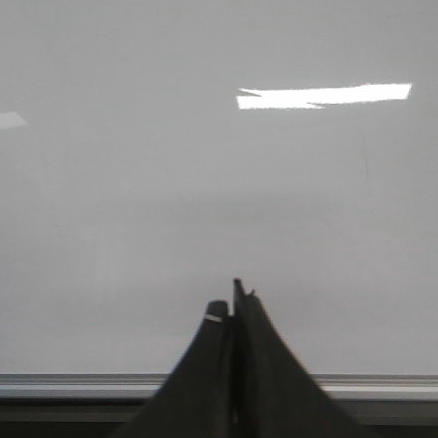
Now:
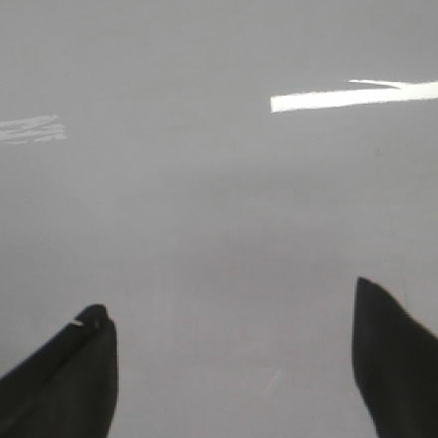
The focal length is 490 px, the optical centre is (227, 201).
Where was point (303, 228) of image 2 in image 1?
[253, 81]
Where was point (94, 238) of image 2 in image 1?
[7, 96]
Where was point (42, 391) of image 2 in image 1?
on the gripper
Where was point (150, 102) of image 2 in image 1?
out of view
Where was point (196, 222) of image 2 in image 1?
[128, 75]
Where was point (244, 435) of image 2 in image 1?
[180, 330]
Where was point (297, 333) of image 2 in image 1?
[243, 205]
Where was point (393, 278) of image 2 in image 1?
[352, 137]
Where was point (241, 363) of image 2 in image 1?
[178, 244]
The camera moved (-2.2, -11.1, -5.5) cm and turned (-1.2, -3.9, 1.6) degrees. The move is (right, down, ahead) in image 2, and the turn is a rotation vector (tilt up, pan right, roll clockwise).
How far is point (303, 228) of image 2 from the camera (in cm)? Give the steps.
In image 1: (253, 81)
Lens distortion: small
Without the rotation = (253, 81) rotated by (1.2, 3.9, -1.6) degrees = (283, 68)
Shift in y = 68 - 228 = -160 px
Pixels from centre = 68 - 201 = -133 px
Depth = (focal length · move down - pixels from centre · move ahead) / shift = (490 · (-11.1) - (-133) · (-5.5)) / (-160) = (-5439 - 731.5) / (-160) = -6170.5 / (-160) = 38.6 cm
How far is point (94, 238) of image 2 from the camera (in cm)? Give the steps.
In image 1: (7, 96)
Lens distortion: small
Without the rotation = (7, 96) rotated by (1.2, 3.9, -1.6) degrees = (42, 94)
Shift in y = 94 - 238 = -144 px
Pixels from centre = 94 - 201 = -107 px
Depth = (focal length · move down - pixels from centre · move ahead) / shift = (490 · (-11.1) - (-107) · (-5.5)) / (-144) = (-5439 - 588.5) / (-144) = -6027.5 / (-144) = 41.9 cm
